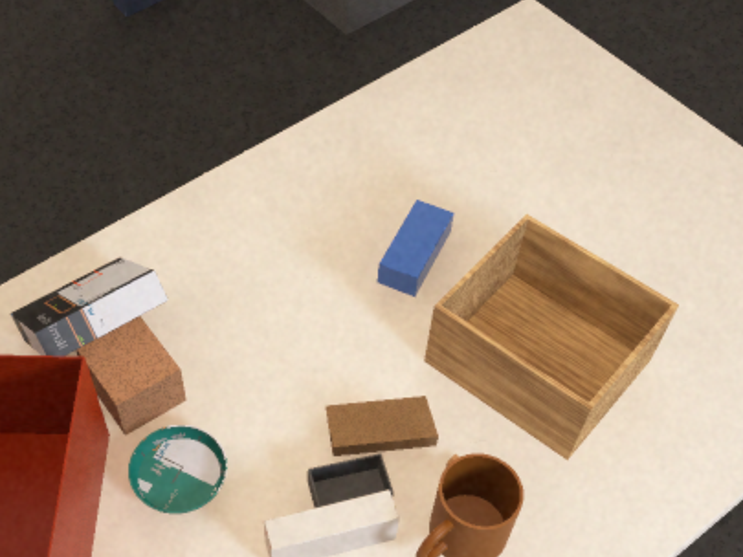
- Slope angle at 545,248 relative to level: 90°
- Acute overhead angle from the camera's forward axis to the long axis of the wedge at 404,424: 77°
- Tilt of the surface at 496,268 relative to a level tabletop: 90°
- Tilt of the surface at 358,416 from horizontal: 18°
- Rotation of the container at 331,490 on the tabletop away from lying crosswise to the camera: 16°
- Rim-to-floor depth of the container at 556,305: 9.1 cm
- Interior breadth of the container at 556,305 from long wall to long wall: 14.5 cm
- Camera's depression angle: 52°
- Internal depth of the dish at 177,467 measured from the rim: 1.4 cm
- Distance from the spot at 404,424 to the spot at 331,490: 9.9 cm
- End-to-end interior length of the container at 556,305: 16.5 cm
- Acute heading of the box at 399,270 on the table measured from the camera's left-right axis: 66°
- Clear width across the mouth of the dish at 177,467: 9.1 cm
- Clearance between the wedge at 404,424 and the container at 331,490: 1.7 cm
